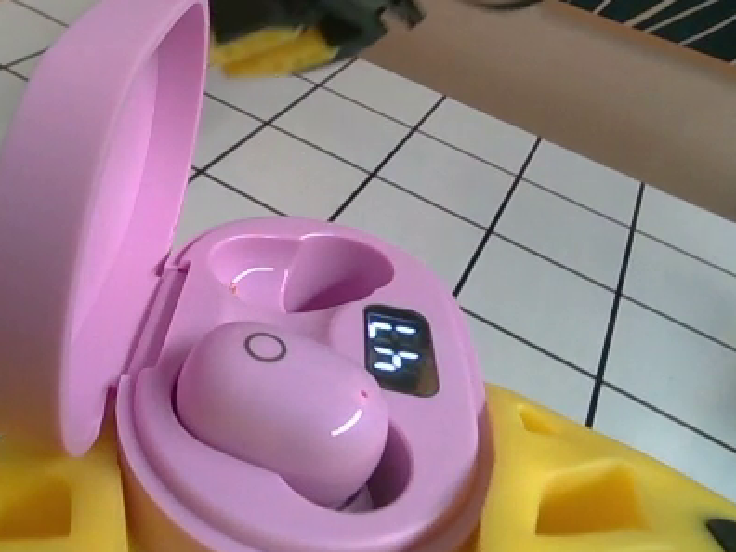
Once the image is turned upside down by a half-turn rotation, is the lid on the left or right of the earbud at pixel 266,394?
Right.

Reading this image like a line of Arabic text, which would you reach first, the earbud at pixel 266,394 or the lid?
The earbud.

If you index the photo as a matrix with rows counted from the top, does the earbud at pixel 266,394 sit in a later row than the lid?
Yes.

